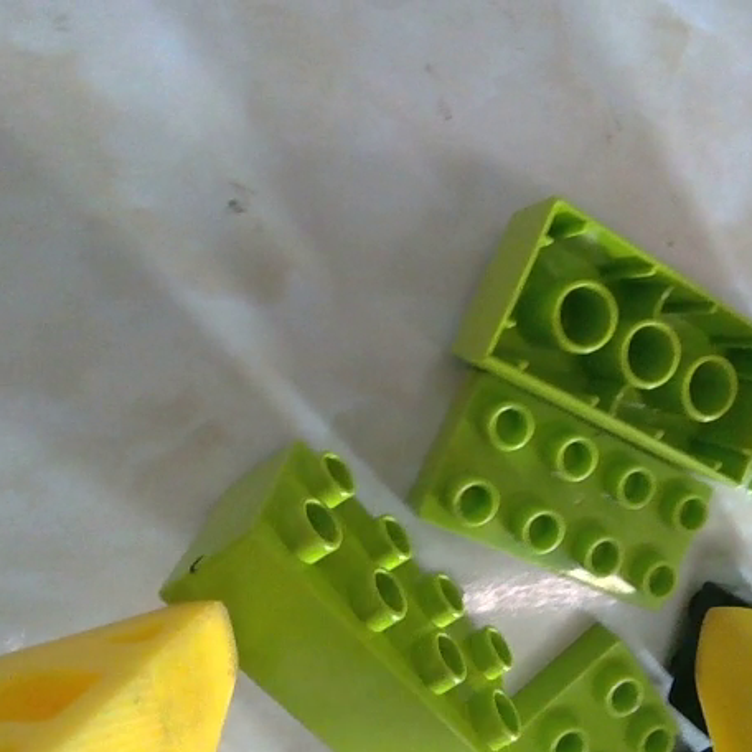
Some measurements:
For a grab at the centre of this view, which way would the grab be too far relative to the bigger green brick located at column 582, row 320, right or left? Left
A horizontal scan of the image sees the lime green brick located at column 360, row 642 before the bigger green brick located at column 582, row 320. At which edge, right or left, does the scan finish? Right
